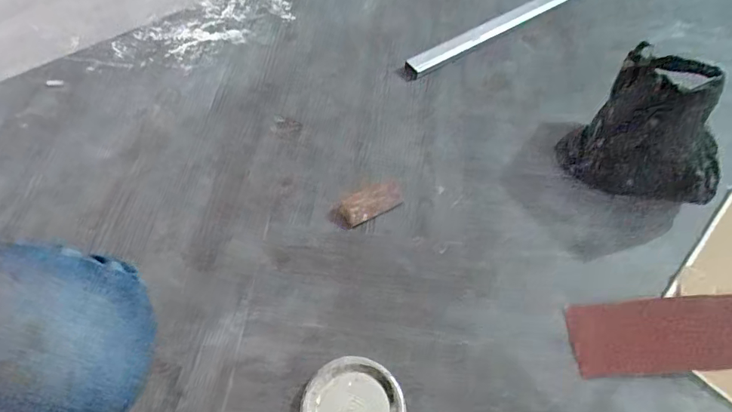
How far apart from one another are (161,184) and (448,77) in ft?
1.839

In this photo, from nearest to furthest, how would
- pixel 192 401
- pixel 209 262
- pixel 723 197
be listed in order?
1. pixel 192 401
2. pixel 209 262
3. pixel 723 197

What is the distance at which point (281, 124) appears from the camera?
81.0 cm

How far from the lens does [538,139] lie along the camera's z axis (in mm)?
843

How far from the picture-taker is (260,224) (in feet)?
2.357

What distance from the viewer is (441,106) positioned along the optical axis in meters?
0.861

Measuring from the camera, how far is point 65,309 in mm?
255

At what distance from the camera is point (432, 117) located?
2.808ft

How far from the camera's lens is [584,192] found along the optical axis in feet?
2.484

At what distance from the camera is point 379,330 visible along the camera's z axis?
0.628 meters

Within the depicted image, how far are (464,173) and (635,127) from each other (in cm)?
27.0

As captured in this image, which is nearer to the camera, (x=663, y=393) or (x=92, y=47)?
(x=663, y=393)

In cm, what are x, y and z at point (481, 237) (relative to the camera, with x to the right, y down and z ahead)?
(18.6, 5.0, 72.4)

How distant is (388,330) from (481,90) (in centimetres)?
51.8

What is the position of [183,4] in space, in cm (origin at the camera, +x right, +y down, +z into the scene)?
(-39.1, -43.1, 96.1)

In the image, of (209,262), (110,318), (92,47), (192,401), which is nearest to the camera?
(110,318)

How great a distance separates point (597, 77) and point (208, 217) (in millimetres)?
773

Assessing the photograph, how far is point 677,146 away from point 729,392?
0.348 m

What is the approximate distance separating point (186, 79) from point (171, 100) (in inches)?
2.60

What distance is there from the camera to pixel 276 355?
1.978 ft

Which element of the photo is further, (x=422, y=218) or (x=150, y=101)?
(x=150, y=101)

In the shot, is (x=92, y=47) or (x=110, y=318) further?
(x=92, y=47)

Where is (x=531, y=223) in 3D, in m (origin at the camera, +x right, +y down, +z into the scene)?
(0.273, 0.029, 0.741)
